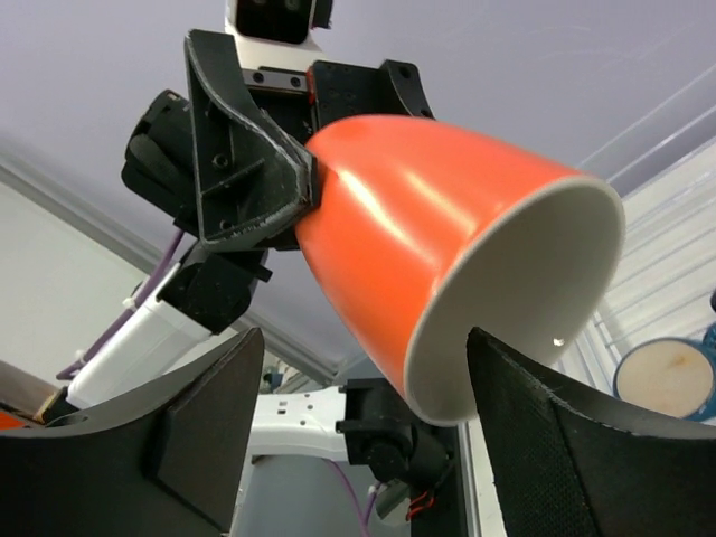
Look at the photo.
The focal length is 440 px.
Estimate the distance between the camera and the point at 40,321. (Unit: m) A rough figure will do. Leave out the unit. 2.23
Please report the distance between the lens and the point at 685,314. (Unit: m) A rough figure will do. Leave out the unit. 0.40
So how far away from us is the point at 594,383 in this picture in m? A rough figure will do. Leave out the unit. 0.43
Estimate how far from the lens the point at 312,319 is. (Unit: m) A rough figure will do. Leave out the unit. 0.79
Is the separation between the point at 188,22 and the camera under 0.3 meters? no
